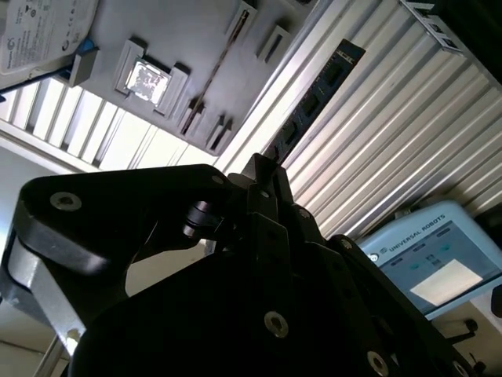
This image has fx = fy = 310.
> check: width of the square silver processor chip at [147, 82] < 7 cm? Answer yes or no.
Yes
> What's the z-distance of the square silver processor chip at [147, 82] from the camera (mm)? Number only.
310
